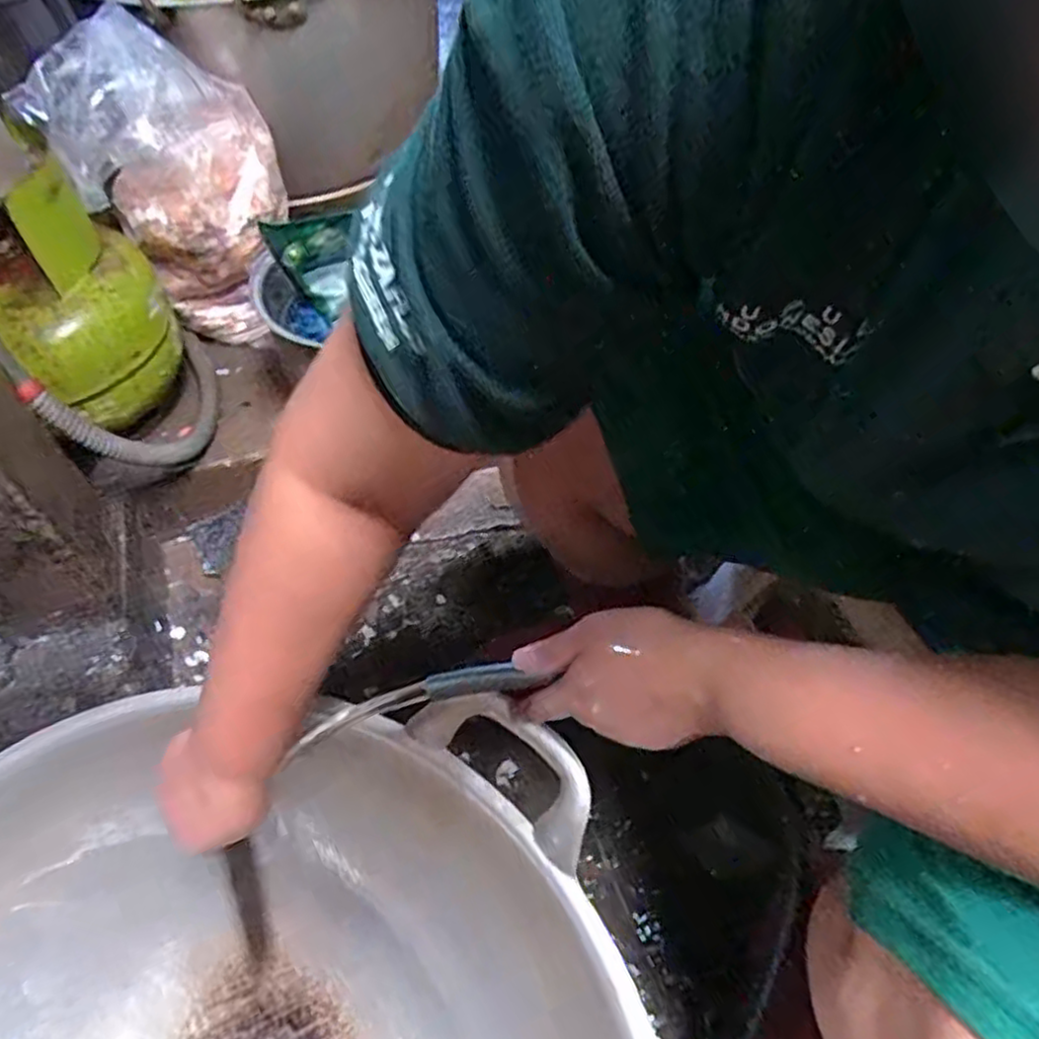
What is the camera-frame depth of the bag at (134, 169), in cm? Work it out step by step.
Edge pixels: (29, 72), (264, 334)
True size parallel to the image plane ≈ 41.5 cm
Apparent size = √((264 − 29)² + (334 − 72)²) = 352 px
Focal length ≈ 700 px
Depth = focal length × true size / apparent size = 700 × 41.5 / 352 = 82.5 cm
